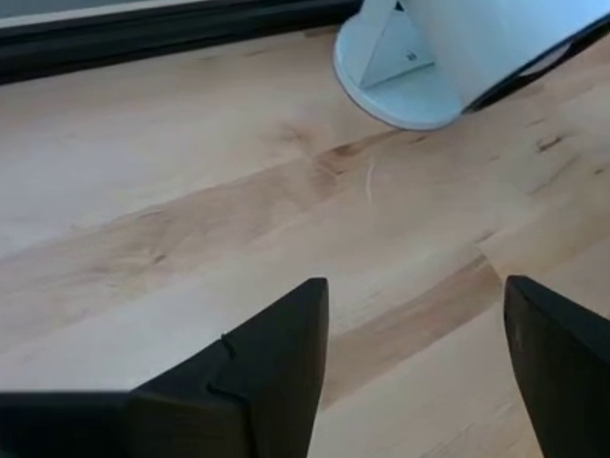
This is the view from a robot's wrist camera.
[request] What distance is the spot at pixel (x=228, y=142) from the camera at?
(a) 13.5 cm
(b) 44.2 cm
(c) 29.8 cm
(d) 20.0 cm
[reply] (c)
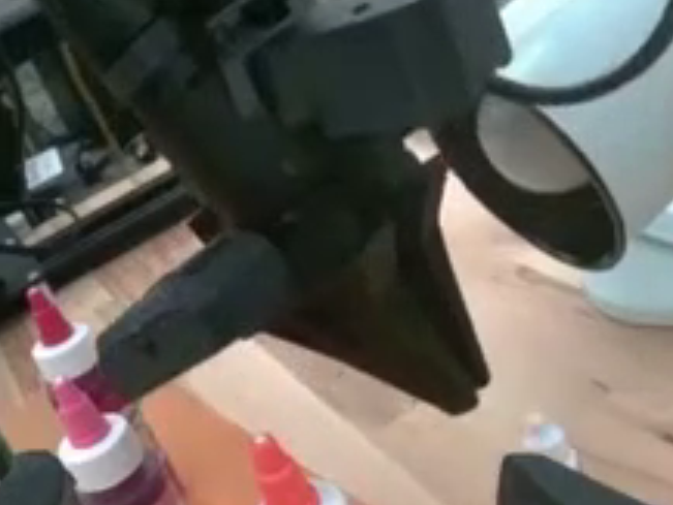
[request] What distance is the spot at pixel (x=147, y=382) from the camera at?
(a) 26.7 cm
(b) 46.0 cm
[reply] (a)
